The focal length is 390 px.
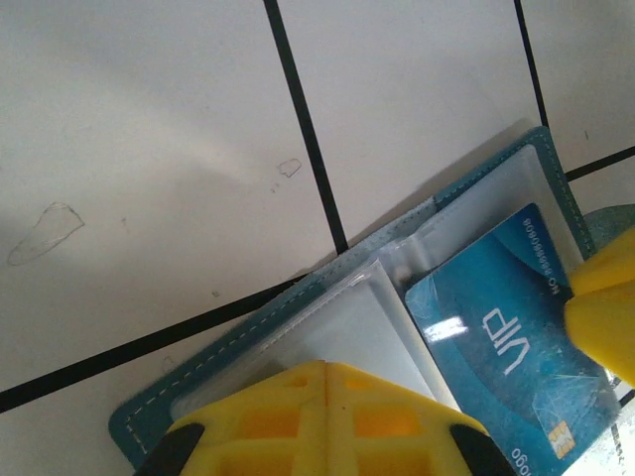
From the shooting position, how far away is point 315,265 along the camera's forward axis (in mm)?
105

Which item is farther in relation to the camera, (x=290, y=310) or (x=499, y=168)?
(x=499, y=168)

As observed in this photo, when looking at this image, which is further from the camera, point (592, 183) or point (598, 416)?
point (592, 183)

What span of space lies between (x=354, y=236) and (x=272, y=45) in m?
0.06

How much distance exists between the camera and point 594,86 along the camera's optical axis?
16.3 centimetres

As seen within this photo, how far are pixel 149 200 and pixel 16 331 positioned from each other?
0.04 meters

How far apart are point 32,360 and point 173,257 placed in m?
0.03

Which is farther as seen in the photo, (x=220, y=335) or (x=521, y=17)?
(x=521, y=17)

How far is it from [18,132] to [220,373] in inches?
2.63

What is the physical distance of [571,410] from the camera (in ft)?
0.42

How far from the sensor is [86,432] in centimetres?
8.2

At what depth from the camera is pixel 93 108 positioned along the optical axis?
3.31 inches

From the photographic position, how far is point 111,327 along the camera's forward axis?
0.277 ft

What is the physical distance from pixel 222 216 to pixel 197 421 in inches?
1.86

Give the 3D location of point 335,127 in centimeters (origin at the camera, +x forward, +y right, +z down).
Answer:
(10.9, 0.6, -3.1)

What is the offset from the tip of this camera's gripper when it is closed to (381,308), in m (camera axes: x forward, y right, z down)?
(0.016, 0.017, -0.015)

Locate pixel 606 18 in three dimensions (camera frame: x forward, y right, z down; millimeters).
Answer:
(168, 125, -96)

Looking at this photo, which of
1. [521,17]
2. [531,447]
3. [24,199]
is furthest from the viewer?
[521,17]

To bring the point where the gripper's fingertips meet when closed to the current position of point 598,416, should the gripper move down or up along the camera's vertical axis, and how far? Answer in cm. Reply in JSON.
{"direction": "down", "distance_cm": 2.6}

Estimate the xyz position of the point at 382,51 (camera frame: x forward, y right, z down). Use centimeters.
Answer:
(11.7, 2.0, -5.7)

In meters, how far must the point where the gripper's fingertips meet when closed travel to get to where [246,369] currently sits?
0.02

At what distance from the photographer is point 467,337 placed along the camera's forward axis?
0.11m

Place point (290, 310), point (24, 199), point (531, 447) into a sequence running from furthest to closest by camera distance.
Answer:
point (531, 447), point (290, 310), point (24, 199)

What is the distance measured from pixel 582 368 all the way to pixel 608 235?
58 mm

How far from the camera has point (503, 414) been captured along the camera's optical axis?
0.387 feet

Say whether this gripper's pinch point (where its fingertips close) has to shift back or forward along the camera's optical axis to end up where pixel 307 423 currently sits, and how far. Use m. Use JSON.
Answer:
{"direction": "back", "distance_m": 0.029}

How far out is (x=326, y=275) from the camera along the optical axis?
0.341 feet
